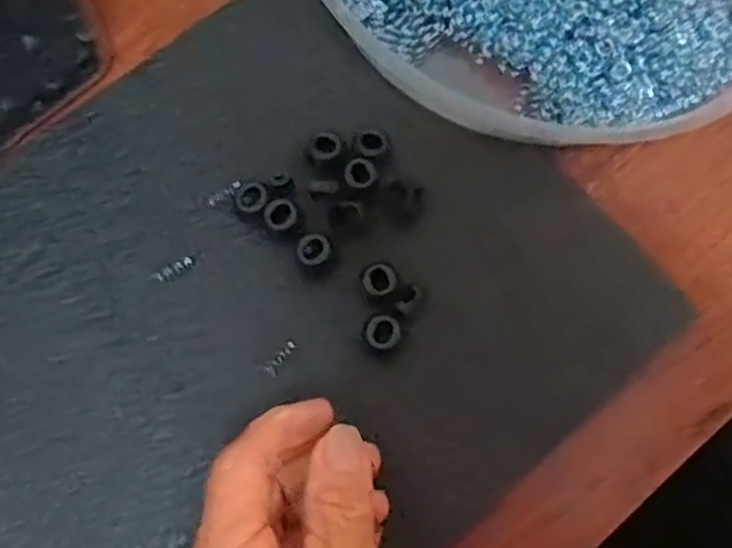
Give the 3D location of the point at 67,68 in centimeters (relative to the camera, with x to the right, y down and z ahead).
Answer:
(-12.9, -8.9, 31.6)

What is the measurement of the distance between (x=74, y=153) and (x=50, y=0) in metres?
0.064

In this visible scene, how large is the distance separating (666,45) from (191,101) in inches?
8.17

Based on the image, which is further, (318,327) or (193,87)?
(193,87)

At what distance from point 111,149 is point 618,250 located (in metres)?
0.226

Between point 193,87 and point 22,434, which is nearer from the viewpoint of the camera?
point 22,434

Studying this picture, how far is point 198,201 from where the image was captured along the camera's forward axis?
1.017ft

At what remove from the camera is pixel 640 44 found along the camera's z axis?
0.303 meters

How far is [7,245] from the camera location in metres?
0.309

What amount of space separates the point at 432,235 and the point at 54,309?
6.30 inches

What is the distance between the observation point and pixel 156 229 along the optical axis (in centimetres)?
31.0

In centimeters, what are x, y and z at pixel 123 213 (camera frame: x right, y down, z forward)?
(-10.4, -2.6, 31.3)

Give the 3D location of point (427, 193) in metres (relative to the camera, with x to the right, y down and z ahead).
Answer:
(0.026, -0.034, 0.305)

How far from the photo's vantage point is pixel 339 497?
0.732 ft

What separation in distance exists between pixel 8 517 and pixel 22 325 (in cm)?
7.5

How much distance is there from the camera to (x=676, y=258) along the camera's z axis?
0.320 meters

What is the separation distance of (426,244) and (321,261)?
0.147 ft

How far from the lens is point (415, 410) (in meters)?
0.288

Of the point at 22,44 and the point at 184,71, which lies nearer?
the point at 22,44

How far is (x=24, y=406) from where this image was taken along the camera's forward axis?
29.2cm

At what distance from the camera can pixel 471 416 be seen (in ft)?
0.958
